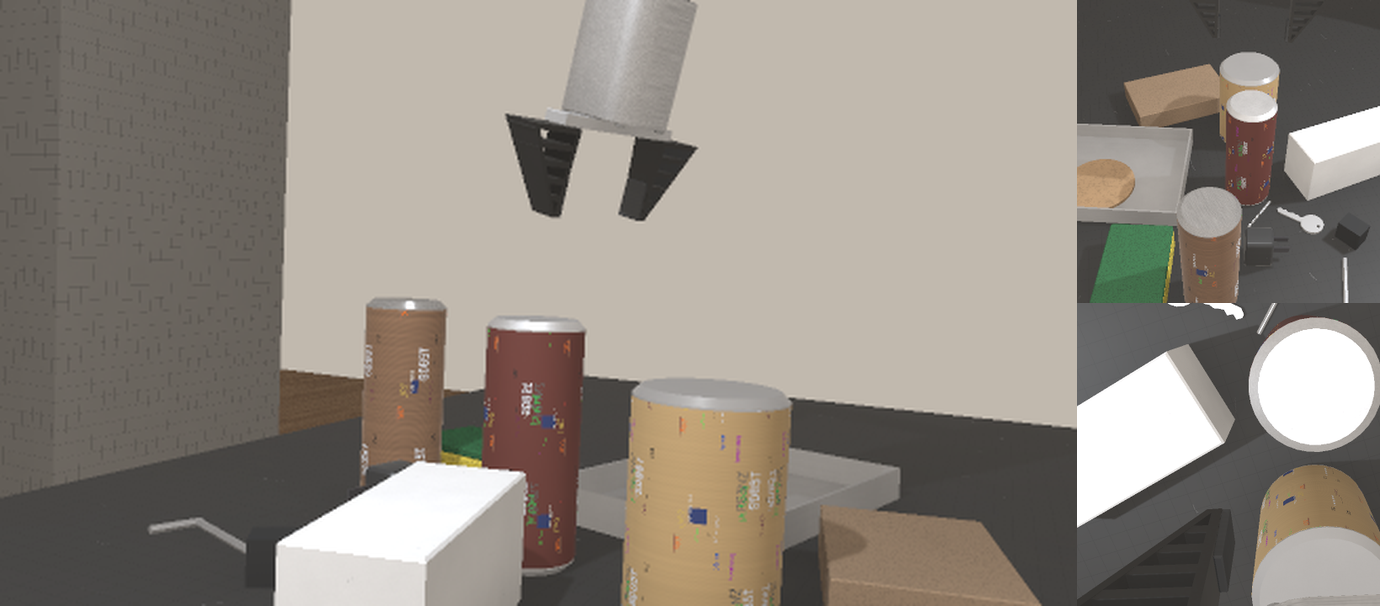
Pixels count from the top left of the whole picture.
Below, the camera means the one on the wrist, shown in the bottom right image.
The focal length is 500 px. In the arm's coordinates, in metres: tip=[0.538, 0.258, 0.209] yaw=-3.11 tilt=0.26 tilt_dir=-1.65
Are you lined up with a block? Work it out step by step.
Block: at (1117, 445)
Where the gripper would land: (1309, 405)
Gap right in the picture ≈ -0.106 m
Gap up in the picture ≈ -0.005 m
Picture right, in the arm's axes = (cos(yaw), sin(yaw)) = (cos(-3.11), sin(-3.11)) = (-1.000, -0.032)
Picture up, in the arm's axes = (-sin(yaw), cos(yaw)) = (0.032, -1.000)
Move = gap right × picture right + gap up × picture up = -0.106 × (-1.000, -0.032) + (-0.005) × (0.032, -1.000) = (0.106, 0.008) m
Target = tip + move = (0.538, 0.258) + (0.106, 0.008) = (0.644, 0.266) m
Distance to move = √(0.106² + 0.008²) = 0.106 m
Lined up (within 0.02 m)? 0.106 ≥ 0.02, so no
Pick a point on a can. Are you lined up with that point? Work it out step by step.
Can: at (1315, 383)
Where the gripper would land: (1309, 405)
Gap right in the picture ≈ -0.003 m
Gap up in the picture ≈ 0.033 m
Picture right, in the arm's axes = (cos(yaw), sin(yaw)) = (cos(-3.11), sin(-3.11)) = (-1.000, -0.032)
Picture up, in the arm's axes = (-sin(yaw), cos(yaw)) = (0.032, -1.000)
Move = gap right × picture right + gap up × picture up = -0.003 × (-1.000, -0.032) + 0.033 × (0.032, -1.000) = (0.004, -0.033) m
Target = tip + move = (0.538, 0.258) + (0.004, -0.033) = (0.542, 0.225) m
Distance to move = √(0.004² + (-0.033)²) = 0.033 m
Lined up (within 0.02 m)? 0.033 ≥ 0.02, so no
